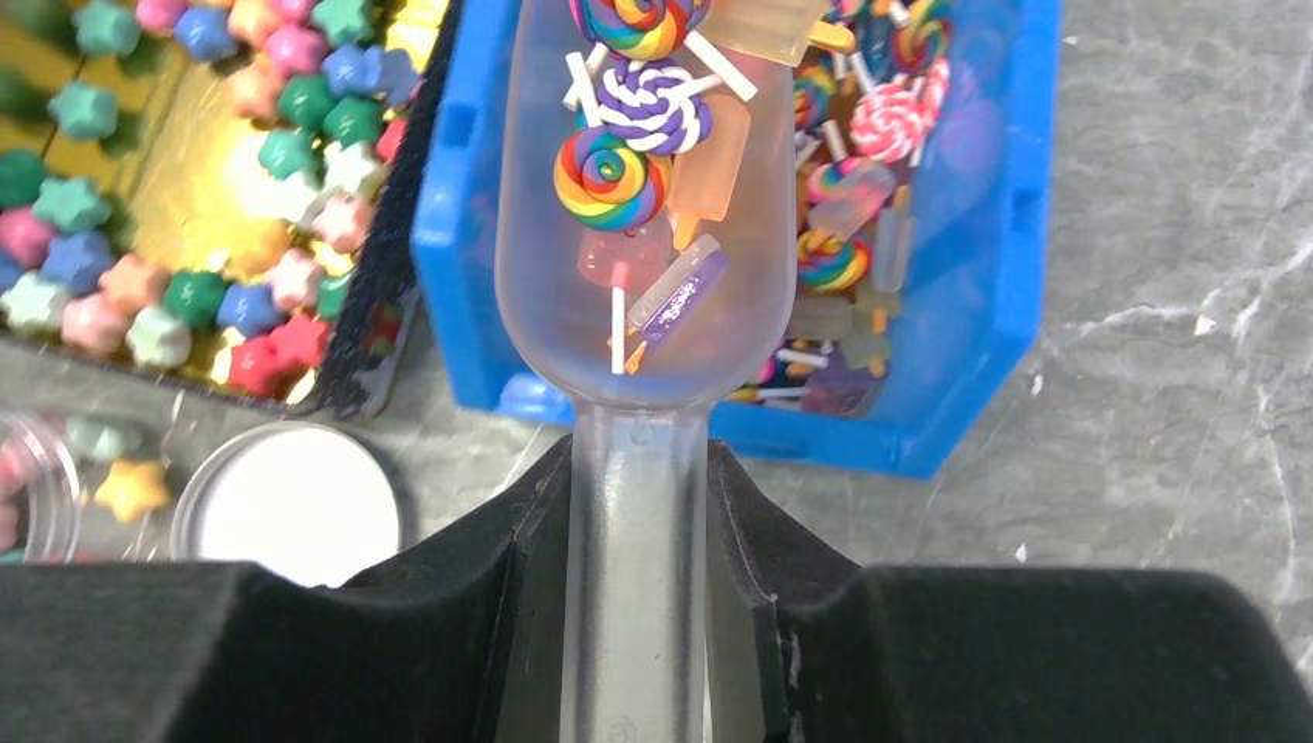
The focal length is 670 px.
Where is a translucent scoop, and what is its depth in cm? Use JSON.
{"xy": [635, 584], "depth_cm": 12.1}
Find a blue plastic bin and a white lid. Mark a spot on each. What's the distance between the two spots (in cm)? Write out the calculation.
Blue plastic bin: pixel (963, 328), depth ~ 17.5 cm
White lid: pixel (298, 503), depth ~ 26.0 cm
Gap across the image ~ 23.1 cm
Depth gap = 26.0 - 17.5 = 8.5 cm
Total distance = sqrt(gap across the image**2 + depth gap**2) = sqrt(23.1**2 + 8.5**2) = 24.6 cm
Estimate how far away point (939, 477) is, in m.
0.26
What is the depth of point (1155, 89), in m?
0.29
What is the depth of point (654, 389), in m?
0.12
